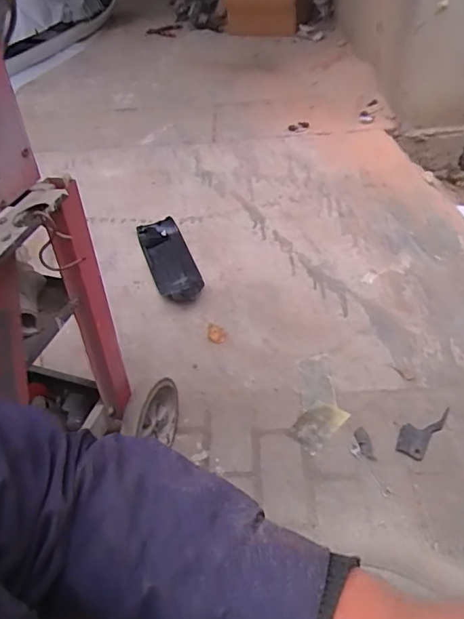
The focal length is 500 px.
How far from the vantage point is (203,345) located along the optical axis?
4.000 feet

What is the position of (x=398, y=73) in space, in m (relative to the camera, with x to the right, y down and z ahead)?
(0.540, -0.767, 1.614)

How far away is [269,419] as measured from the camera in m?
1.080

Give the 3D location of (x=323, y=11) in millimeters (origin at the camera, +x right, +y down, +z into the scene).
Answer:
(464, -1516, 2508)

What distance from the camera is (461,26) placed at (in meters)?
1.387

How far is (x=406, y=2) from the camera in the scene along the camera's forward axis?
4.823 ft

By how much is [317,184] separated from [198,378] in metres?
0.709

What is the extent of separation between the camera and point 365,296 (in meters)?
1.264

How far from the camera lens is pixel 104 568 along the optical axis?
12.51 inches

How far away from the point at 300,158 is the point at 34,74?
144.9 cm

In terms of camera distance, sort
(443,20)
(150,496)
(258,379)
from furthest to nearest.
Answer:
(443,20), (258,379), (150,496)

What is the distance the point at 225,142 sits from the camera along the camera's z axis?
1.640 meters

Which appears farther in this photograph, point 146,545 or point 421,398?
point 421,398

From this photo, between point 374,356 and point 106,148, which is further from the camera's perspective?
point 106,148

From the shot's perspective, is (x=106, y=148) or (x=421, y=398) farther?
(x=106, y=148)

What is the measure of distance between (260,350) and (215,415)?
0.200m

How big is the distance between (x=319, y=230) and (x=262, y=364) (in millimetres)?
449

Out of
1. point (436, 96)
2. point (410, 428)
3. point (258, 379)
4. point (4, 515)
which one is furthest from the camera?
point (436, 96)

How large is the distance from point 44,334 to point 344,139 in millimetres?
1203

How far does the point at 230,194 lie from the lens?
150.0 centimetres

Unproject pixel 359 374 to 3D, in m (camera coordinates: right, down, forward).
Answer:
(0.289, 0.148, 1.147)

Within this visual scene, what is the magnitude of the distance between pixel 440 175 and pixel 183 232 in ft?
3.051

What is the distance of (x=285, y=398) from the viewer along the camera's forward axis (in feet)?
3.663
